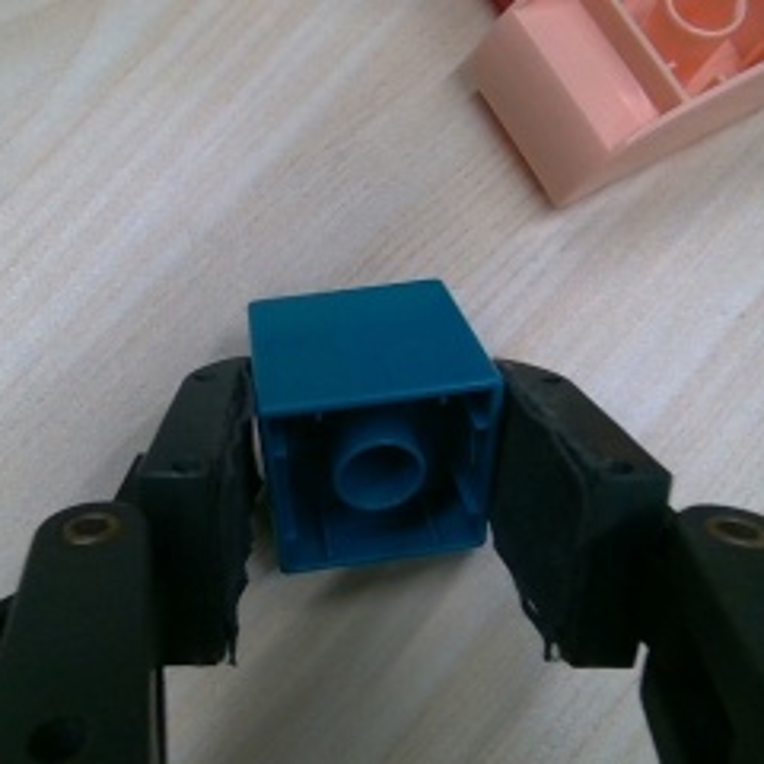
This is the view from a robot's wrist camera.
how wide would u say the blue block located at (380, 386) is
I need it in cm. 2.9 centimetres
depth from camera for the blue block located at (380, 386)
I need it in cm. 8.2 centimetres
